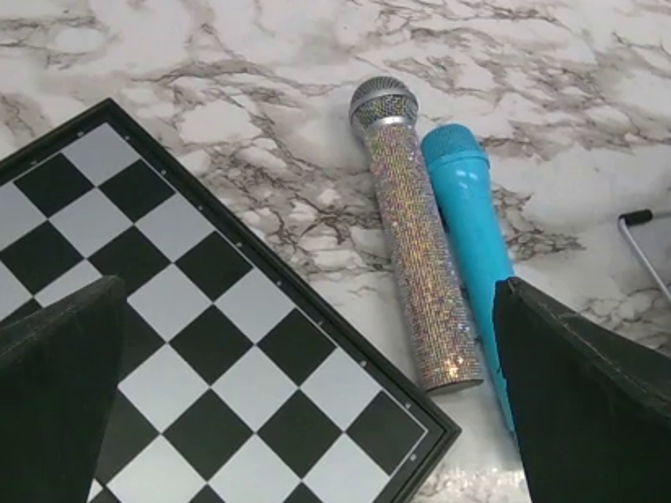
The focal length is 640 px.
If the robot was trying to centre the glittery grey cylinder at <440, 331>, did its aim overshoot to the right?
no

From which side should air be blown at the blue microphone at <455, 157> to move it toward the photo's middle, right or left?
right

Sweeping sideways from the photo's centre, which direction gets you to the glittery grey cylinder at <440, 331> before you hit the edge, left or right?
right

